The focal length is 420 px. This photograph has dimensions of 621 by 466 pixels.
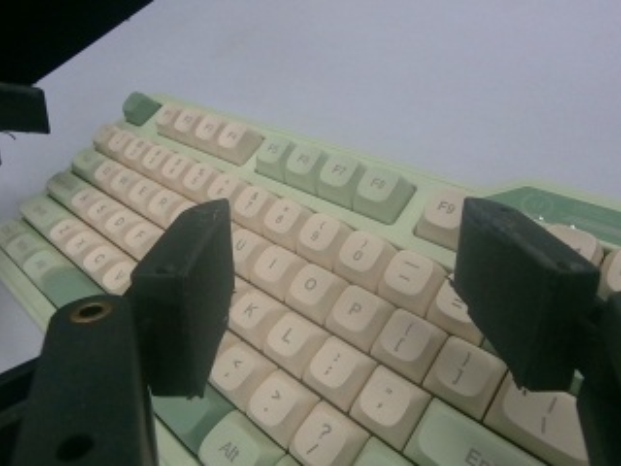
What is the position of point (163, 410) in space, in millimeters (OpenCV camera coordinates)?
(-49, 59, 141)

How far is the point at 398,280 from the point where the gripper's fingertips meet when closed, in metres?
0.032

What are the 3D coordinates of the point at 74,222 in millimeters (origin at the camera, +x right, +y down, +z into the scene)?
(-120, -5, 216)

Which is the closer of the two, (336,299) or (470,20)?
(336,299)

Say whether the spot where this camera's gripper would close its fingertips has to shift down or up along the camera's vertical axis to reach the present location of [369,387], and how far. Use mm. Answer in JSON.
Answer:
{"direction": "down", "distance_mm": 38}

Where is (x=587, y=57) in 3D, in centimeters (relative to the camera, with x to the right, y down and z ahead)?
(15.1, -9.6, 22.6)

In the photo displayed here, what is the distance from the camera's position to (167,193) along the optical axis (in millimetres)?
204

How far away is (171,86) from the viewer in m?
0.345

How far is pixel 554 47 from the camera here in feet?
0.785

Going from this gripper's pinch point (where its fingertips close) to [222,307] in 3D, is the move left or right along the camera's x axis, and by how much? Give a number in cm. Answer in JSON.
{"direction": "left", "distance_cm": 2.9}

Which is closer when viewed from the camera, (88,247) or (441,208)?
(441,208)

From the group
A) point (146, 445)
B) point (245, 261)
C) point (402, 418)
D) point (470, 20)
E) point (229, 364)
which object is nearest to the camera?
point (146, 445)

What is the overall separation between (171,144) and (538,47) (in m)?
0.219

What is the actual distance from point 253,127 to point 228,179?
4.0 centimetres

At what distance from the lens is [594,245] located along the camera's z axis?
0.389ft

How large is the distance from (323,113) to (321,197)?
105 mm

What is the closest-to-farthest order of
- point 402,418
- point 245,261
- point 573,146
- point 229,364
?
point 402,418, point 229,364, point 245,261, point 573,146

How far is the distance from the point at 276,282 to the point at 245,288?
1.4cm

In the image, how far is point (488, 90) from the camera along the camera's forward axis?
0.233 metres

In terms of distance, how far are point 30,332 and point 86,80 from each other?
0.912ft

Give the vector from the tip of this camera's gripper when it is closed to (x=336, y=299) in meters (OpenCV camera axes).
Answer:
(-0.001, 0.016, 0.032)

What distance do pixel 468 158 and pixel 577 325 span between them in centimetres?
15.3

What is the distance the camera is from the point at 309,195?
17.9 centimetres

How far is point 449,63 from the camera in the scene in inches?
10.18

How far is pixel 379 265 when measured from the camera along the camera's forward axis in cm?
14.3

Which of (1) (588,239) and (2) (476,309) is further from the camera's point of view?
(1) (588,239)

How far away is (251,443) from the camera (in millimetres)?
124
